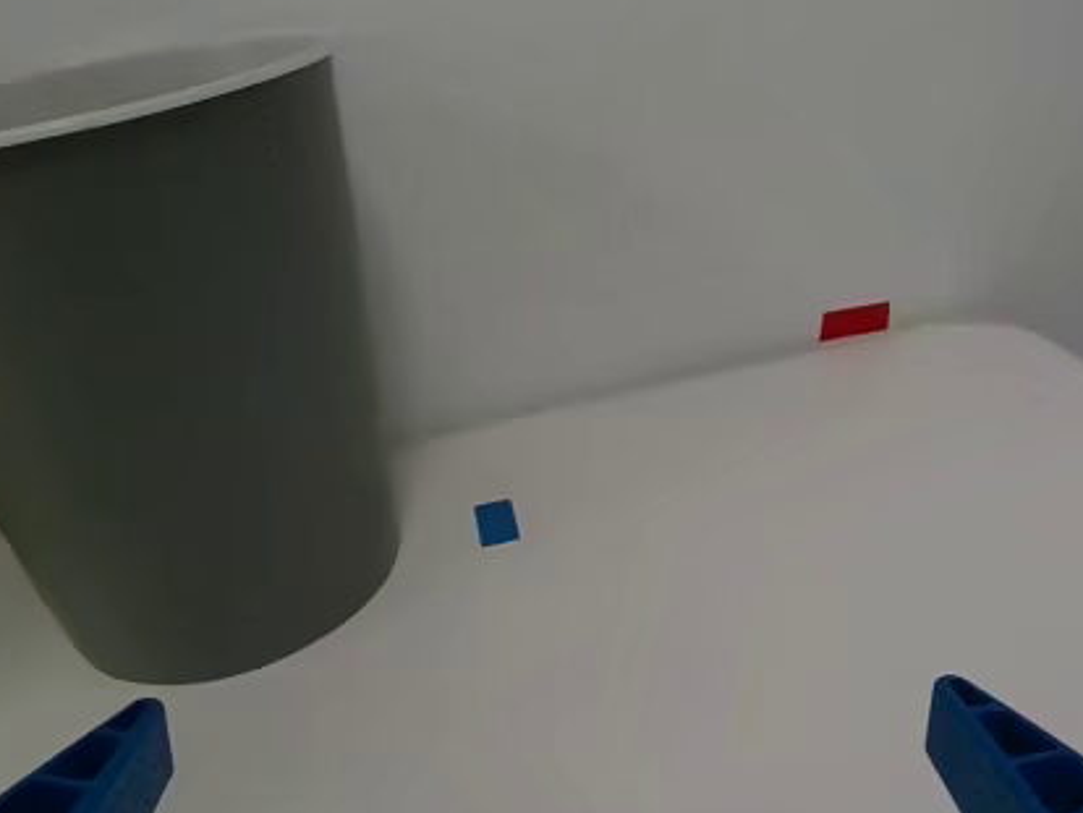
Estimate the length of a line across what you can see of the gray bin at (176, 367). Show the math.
Real size ~ 28.5 cm
Opposite edges: (105, 61), (193, 683)
Size in pixels = sqrt((193 - 105)**2 + (683 - 61)**2) = 628 px
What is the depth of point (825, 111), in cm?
55.9
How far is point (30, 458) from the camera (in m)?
0.367
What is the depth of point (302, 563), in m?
0.420
